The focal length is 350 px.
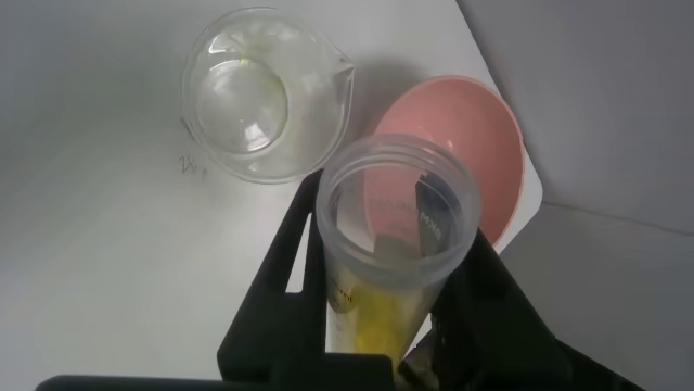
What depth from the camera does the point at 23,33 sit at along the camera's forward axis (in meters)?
0.202

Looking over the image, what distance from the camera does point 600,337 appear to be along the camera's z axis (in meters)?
0.547

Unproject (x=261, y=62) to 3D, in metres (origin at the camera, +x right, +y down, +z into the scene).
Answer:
(-0.060, -0.100, 0.256)

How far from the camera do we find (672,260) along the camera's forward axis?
33.8 centimetres

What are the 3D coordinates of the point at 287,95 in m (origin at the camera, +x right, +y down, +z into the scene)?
(-0.043, -0.079, 0.268)

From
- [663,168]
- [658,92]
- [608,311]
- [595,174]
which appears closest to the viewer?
[658,92]

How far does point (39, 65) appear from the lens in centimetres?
20.8

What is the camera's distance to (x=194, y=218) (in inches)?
10.22

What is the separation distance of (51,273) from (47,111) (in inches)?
4.12

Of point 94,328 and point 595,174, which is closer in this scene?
point 94,328

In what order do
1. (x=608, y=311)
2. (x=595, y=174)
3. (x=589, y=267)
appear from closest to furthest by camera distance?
(x=595, y=174) → (x=589, y=267) → (x=608, y=311)

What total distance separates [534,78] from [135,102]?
319mm

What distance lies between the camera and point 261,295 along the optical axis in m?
0.078

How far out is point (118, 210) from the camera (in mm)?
239

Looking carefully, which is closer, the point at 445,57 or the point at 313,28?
the point at 313,28

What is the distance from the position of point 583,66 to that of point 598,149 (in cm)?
8.5

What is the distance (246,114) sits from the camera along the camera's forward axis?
0.845 feet

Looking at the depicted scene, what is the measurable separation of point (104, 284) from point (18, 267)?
48mm

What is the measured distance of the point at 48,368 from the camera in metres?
0.240

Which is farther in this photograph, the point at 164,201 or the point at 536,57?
the point at 536,57

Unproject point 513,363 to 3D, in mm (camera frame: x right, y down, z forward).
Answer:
(31, 30, 65)

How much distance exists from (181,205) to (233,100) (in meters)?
0.085

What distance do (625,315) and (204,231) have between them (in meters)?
0.525
